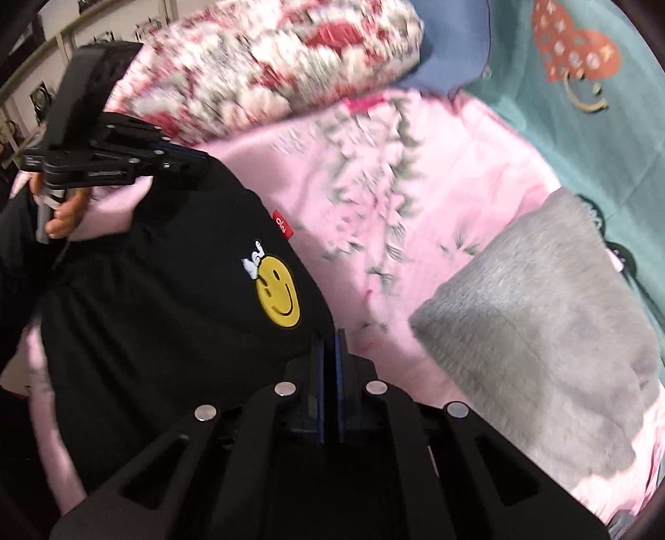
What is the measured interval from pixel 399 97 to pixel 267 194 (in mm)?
260

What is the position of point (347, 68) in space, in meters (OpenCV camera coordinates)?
(0.021, -0.278, 0.280)

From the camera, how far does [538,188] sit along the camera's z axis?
22.2 cm

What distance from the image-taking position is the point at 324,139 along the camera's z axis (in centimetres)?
29.4

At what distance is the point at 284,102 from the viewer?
296 mm

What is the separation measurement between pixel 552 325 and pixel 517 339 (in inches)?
1.27

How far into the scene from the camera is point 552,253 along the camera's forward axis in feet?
0.457

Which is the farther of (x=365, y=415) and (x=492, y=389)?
(x=492, y=389)

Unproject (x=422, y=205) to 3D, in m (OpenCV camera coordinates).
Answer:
(0.090, -0.064, 0.245)

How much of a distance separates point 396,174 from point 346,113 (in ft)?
0.445

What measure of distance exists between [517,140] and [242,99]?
1.202 ft

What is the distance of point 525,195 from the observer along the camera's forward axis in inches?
8.74

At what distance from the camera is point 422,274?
216 mm

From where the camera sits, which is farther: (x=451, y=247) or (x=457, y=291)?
(x=451, y=247)

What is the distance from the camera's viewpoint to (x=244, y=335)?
0.139 metres

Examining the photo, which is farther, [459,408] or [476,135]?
[476,135]

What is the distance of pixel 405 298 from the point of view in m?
0.207
